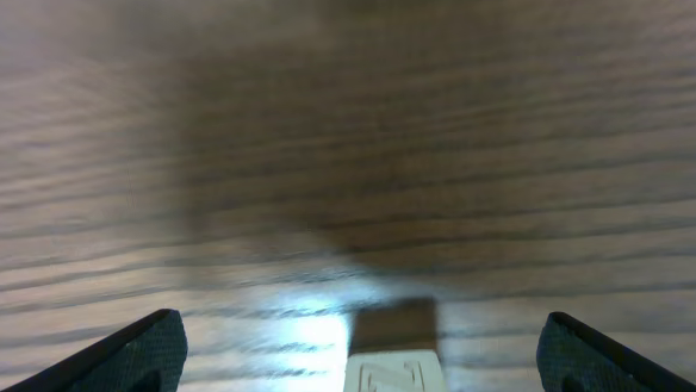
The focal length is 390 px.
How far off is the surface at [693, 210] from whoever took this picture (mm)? Approximately 119 millimetres.
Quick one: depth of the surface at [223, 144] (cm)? I'd estimate 12.7 centimetres.
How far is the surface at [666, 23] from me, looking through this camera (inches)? It's roughly 4.5 inches from the lens.
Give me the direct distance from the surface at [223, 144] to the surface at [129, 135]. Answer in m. About 0.032 metres apart.
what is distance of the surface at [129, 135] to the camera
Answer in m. Maybe 0.129 metres.
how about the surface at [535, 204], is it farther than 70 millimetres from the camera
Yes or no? Yes.
